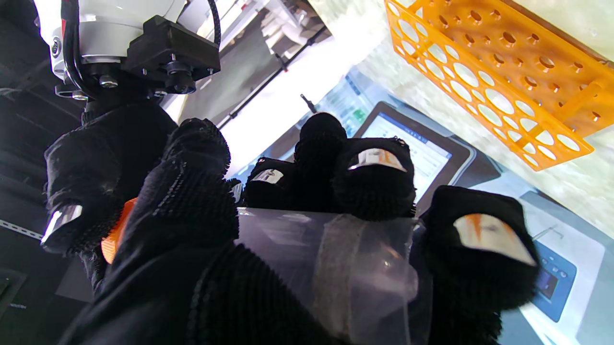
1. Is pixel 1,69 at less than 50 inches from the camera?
No.
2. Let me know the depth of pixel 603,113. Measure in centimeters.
20.2 centimeters.
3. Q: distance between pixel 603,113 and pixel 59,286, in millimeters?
2702 millimeters.
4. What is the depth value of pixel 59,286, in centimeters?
183.3 centimeters.
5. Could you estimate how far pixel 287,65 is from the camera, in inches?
63.0 inches.
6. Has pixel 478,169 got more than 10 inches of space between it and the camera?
Yes.
